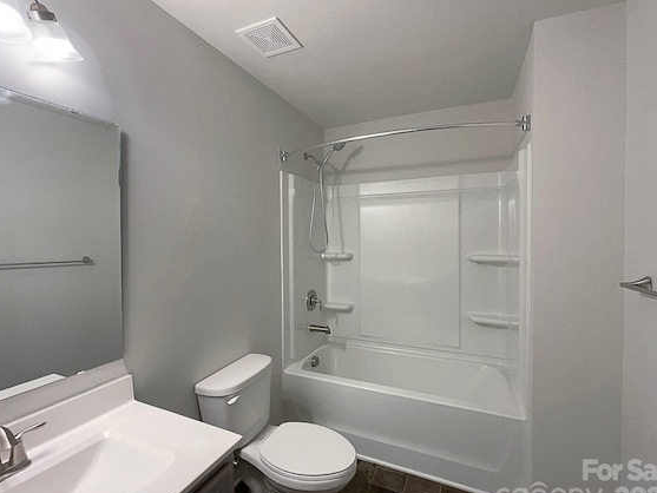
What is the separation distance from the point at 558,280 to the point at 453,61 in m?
1.32

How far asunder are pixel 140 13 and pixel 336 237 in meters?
1.94

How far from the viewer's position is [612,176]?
4.23 feet

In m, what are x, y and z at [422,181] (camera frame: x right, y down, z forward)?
(0.76, -0.53, 2.37)

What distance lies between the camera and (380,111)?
7.86 feet

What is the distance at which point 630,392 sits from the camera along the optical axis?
1250 mm

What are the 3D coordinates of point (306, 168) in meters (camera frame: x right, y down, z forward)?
(-0.19, -0.66, 2.44)

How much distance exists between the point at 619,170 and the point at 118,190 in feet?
6.77

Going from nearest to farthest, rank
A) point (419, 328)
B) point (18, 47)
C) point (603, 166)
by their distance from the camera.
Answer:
1. point (18, 47)
2. point (603, 166)
3. point (419, 328)

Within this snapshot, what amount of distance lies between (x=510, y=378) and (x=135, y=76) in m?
2.65

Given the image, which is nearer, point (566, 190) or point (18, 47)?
point (18, 47)

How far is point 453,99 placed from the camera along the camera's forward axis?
2.18 metres

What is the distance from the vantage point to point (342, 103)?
7.29ft

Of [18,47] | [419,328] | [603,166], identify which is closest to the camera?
[18,47]

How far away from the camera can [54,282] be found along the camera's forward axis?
0.93 meters

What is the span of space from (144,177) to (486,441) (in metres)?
2.15

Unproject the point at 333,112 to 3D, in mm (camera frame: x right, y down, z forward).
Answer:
(38, -1098, 2392)

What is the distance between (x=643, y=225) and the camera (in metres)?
1.15

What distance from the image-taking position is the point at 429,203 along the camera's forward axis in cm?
236

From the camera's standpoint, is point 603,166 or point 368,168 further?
point 368,168

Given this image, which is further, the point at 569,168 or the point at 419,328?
the point at 419,328

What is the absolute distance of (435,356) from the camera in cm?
230

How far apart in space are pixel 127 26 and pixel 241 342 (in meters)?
1.55
